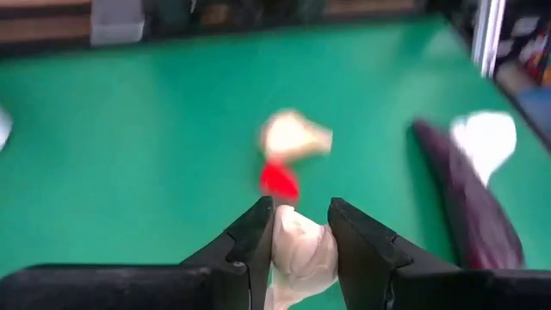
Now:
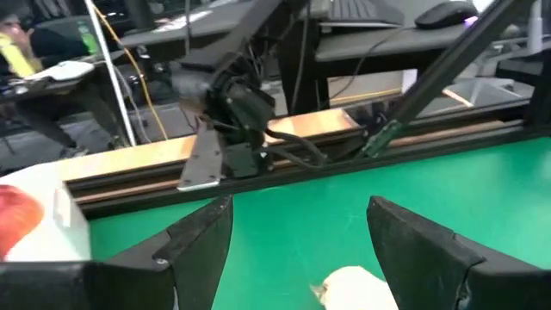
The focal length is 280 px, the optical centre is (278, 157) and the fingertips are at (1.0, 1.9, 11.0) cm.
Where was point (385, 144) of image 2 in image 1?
[318, 10]
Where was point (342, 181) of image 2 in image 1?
[273, 44]
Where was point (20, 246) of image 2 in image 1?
out of view
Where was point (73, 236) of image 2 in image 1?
out of view
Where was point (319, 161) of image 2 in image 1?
[253, 20]
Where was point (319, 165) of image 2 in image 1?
[252, 25]
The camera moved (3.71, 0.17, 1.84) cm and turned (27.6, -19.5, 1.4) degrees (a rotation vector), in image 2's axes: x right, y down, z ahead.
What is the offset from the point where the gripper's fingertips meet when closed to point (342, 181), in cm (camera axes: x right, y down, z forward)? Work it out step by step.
In image 1: (273, 44)
Lens distortion: small
Without the rotation = (273, 44) rotated by (-27.6, 19.5, -1.4) degrees = (369, 183)
Disparity in x = 369 - 342 = 27 px
Pixels from centre = 369 - 278 = 91 px
Depth = (focal length × move right - pixels from centre × move ahead) / disparity = (280 × 3.71 - 91 × 1.84) / 27 = (1038.8 - 167.44) / 27 = 871.36 / 27 = 32.3 cm
Right of the camera = (x - centre x) × depth / focal length = (342 - 278) × 32.3 / 280 = 7.4 cm
Down from the camera = (y - centre y) × depth / focal length = (181 - 157) × 32.3 / 280 = 2.8 cm
Offset = (right, down, depth) - fingertips = (7.4, 2.8, 32.3) - (1.0, 1.9, 11.0) = (6.4, 0.9, 21.3) cm
If I closed now, would that point be between the fingertips? no
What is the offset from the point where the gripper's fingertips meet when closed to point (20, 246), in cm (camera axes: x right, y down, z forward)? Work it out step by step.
In image 1: out of view, so can't triangulate
Depth by eye ≈ 22.0 cm
Right of the camera ≈ -20.6 cm
Down from the camera ≈ 7.1 cm
Offset = (right, down, depth) - fingertips = (-20.6, 7.1, 22.0) - (1.0, 1.9, 11.0) = (-21.6, 5.2, 11.0) cm
If I closed now, would that point be between the fingertips? no
